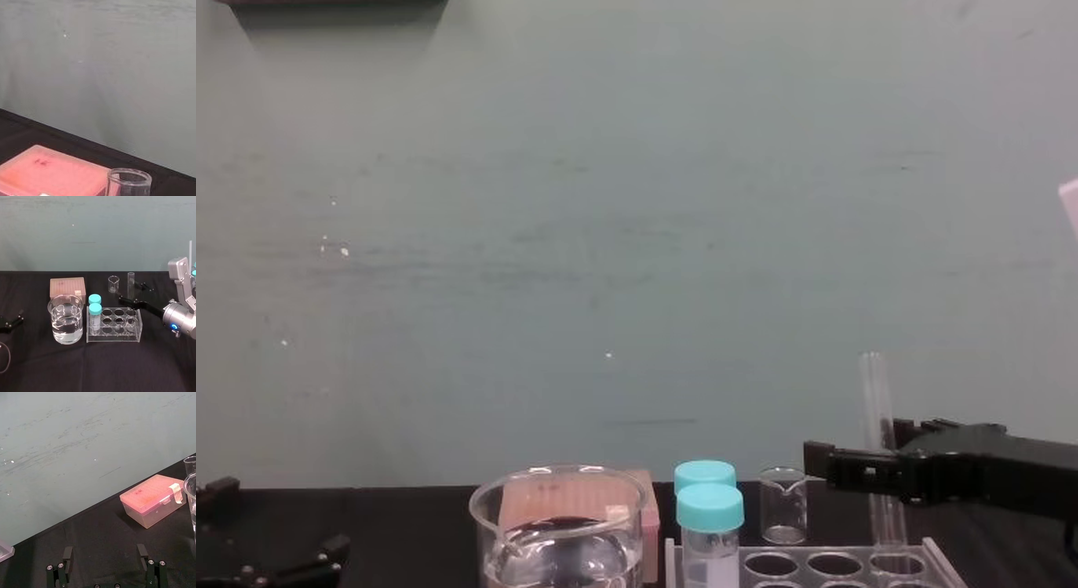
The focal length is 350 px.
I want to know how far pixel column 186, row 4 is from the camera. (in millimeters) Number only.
680

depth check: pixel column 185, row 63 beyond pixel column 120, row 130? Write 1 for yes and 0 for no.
0

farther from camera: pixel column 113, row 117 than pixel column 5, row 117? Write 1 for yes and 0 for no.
1

